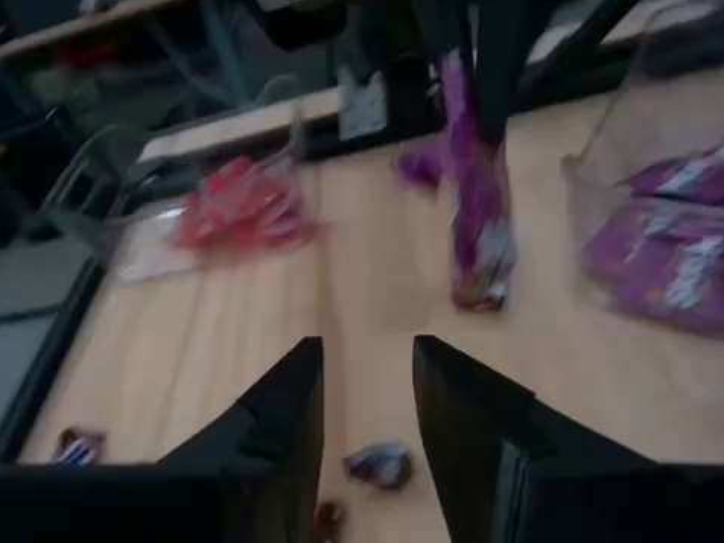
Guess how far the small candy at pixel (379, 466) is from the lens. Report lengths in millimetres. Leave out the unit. 283
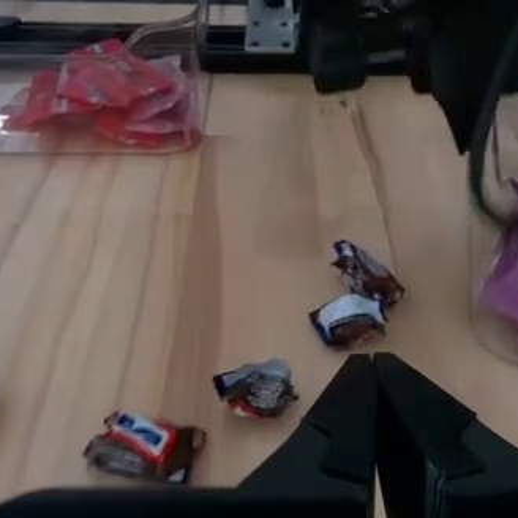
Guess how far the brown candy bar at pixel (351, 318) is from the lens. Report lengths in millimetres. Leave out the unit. 292
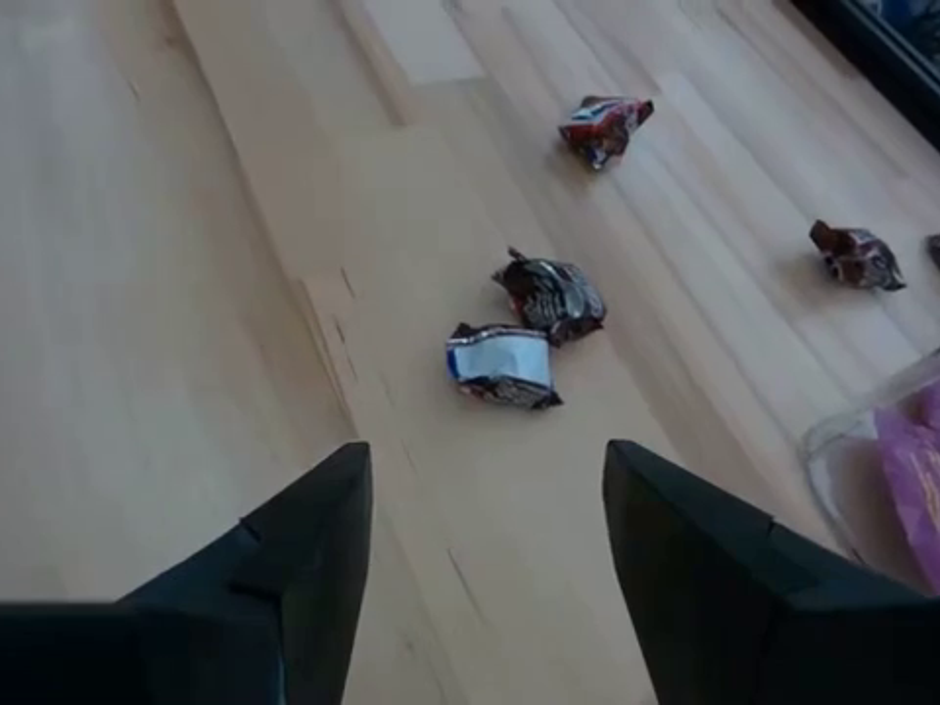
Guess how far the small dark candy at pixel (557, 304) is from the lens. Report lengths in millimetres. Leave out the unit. 231
